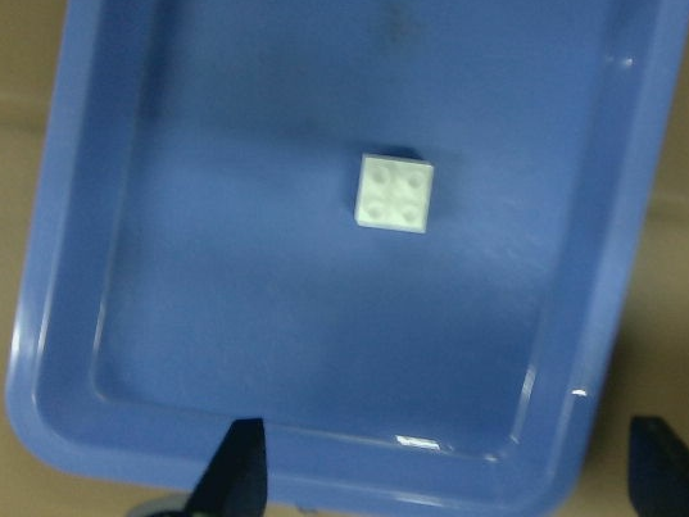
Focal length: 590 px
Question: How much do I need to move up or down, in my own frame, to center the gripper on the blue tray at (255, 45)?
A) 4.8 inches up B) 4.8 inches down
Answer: A

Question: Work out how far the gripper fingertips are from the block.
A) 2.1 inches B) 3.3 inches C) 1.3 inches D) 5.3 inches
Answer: D

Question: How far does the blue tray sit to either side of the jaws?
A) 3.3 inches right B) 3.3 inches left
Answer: B

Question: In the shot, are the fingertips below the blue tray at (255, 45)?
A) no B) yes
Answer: B

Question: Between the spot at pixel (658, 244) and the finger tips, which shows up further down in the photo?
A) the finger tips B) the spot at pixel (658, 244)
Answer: A

